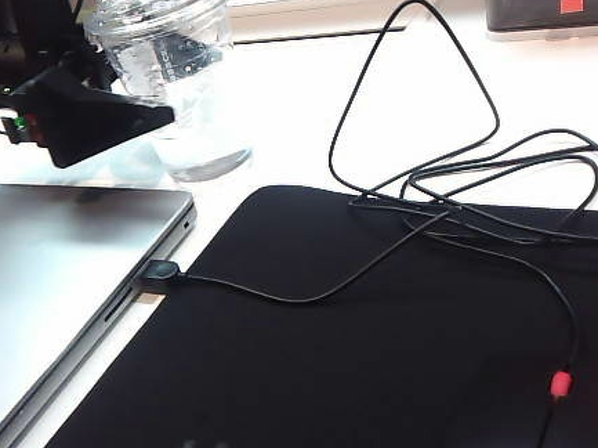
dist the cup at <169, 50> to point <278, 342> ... 19.5 centimeters
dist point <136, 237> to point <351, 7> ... 43.0 centimeters
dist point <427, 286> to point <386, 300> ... 2.1 centimeters
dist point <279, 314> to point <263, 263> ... 4.4 centimeters
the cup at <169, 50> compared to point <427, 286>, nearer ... point <427, 286>
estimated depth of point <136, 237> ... 36.4 centimeters
